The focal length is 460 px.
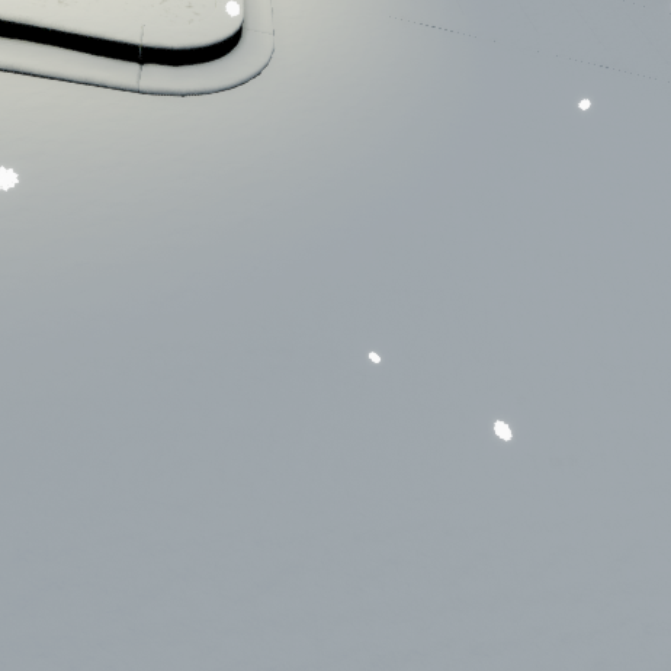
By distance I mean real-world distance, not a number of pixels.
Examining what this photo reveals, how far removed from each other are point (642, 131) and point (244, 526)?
25.7 ft

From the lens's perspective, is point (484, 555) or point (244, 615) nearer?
point (244, 615)

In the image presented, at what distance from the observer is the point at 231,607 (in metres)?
2.59

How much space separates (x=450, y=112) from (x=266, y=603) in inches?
224

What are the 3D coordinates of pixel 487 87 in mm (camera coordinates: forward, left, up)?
(6473, -2036, 3391)

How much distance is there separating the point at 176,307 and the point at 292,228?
1319 mm

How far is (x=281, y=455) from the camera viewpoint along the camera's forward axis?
3093mm

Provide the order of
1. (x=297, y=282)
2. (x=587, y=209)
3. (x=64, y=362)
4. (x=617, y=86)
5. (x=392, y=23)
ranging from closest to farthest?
1. (x=64, y=362)
2. (x=297, y=282)
3. (x=587, y=209)
4. (x=392, y=23)
5. (x=617, y=86)

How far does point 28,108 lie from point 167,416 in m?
3.15

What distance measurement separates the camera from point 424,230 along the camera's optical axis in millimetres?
4628

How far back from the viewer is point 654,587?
139 inches

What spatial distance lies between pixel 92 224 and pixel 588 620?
4.45 m

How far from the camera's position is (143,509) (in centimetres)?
266

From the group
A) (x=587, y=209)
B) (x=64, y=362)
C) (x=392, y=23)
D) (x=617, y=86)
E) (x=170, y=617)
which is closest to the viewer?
(x=170, y=617)

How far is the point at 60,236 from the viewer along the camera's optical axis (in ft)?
10.8

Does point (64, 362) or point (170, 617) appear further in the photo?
point (64, 362)

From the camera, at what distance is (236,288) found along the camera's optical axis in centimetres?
360

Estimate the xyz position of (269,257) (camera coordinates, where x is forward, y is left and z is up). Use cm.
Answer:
(385, 57, 66)

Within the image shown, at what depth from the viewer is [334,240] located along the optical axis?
4.17m

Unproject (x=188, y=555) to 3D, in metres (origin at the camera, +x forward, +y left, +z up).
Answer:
(2.63, 0.85, -1.25)

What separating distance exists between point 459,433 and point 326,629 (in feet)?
5.37

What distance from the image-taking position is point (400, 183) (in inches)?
191
